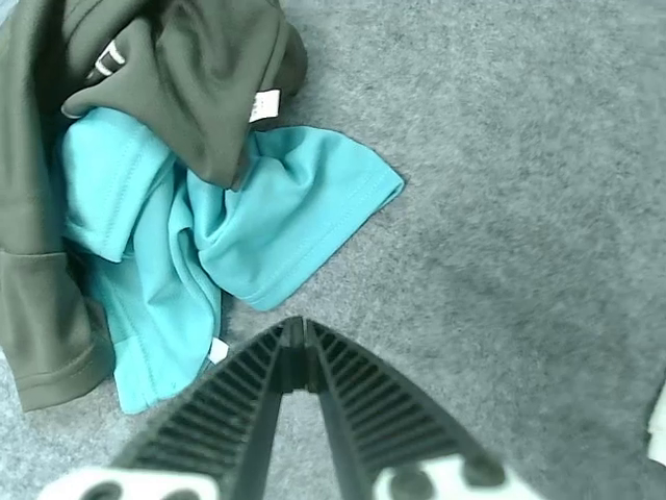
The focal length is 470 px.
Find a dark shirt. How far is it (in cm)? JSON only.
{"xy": [157, 73], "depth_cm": 20.5}
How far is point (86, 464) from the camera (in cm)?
25.7
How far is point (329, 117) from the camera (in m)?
0.276
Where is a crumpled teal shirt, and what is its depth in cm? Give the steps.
Pixel: (251, 234)
Edge pixels: (101, 109), (273, 306)
Size in the image = sqrt((273 - 101)**2 + (306 - 109)**2) = 262 px
Physical size ~ 12.7 cm
Distance from the camera = focal length * physical size / size in the image = 470 * 12.7 / 262 = 22.8 cm
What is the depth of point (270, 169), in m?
0.241
